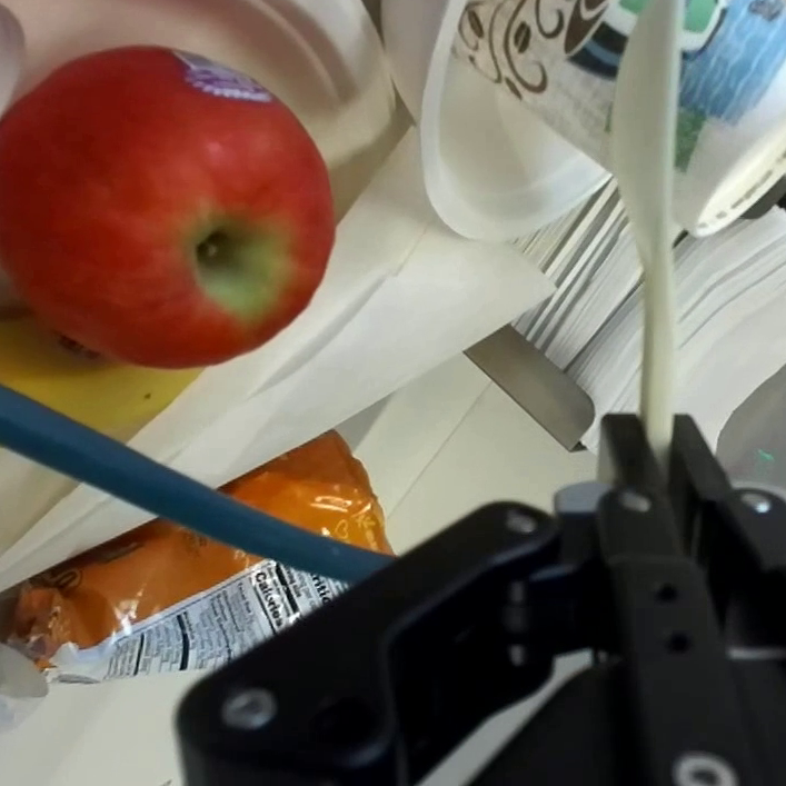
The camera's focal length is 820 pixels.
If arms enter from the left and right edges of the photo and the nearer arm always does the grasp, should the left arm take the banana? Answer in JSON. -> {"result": "yes"}
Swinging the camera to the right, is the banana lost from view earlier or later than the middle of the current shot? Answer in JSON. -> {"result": "earlier"}
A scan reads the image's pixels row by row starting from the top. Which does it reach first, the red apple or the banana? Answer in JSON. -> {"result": "the red apple"}
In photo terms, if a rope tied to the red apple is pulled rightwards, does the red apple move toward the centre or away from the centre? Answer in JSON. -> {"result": "toward the centre"}
